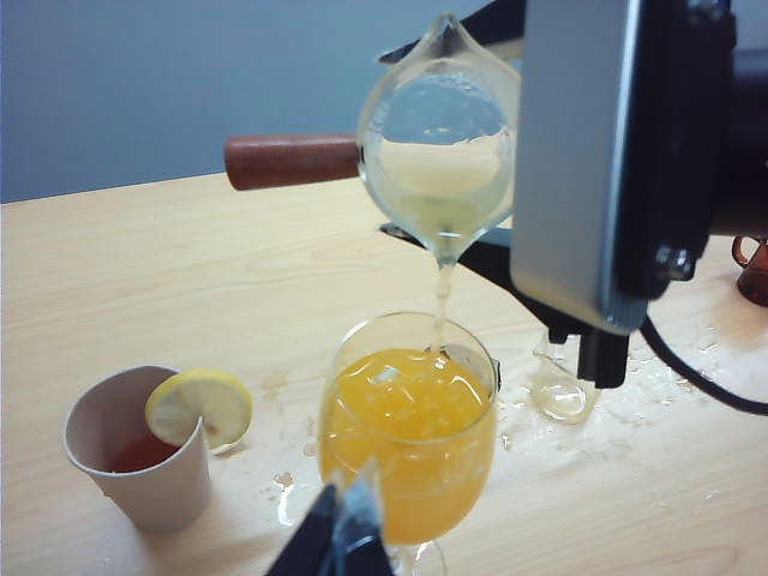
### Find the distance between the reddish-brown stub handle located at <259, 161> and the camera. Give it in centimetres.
18.5 centimetres

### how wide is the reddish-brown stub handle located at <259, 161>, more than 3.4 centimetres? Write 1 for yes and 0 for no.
0

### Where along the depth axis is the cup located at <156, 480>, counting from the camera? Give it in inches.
11.7 inches

